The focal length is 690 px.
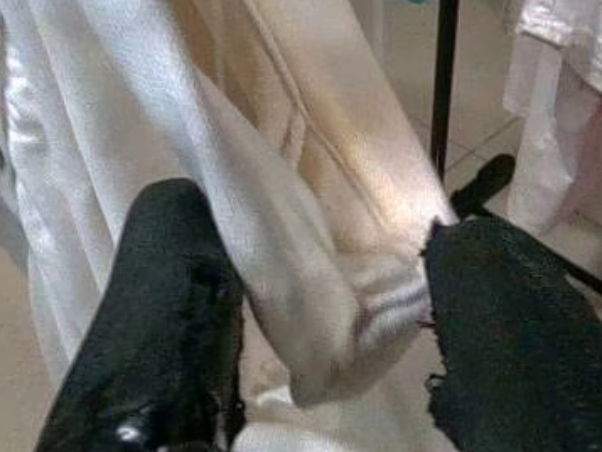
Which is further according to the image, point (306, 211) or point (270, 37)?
point (270, 37)

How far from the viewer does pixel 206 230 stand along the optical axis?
75 mm

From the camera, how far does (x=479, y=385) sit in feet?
0.241

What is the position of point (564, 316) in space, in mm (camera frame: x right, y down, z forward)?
(28, 10, 74)

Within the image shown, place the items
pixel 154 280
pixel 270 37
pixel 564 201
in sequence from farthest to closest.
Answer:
pixel 564 201
pixel 270 37
pixel 154 280

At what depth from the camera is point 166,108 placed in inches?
3.04

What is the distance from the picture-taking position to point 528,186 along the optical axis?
0.665 m

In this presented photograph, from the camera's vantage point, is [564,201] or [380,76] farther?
[564,201]

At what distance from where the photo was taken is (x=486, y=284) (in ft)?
0.266

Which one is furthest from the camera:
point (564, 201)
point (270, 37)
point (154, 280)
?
point (564, 201)

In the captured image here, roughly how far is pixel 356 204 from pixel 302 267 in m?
0.041

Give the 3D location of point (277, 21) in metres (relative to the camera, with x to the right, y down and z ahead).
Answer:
(-0.005, -0.039, 0.127)

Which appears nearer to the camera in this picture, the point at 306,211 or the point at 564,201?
the point at 306,211

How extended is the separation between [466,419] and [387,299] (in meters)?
0.028

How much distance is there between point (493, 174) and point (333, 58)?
98.1 cm

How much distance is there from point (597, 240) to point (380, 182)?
0.972m

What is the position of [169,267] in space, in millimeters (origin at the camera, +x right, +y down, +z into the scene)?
(-13, 4, 70)

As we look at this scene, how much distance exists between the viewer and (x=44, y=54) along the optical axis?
0.370ft

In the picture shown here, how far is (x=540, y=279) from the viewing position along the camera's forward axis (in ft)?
0.263

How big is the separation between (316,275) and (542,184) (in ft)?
2.012

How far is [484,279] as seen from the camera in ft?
0.269

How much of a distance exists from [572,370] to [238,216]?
0.125 ft

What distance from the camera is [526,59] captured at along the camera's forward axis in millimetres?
638
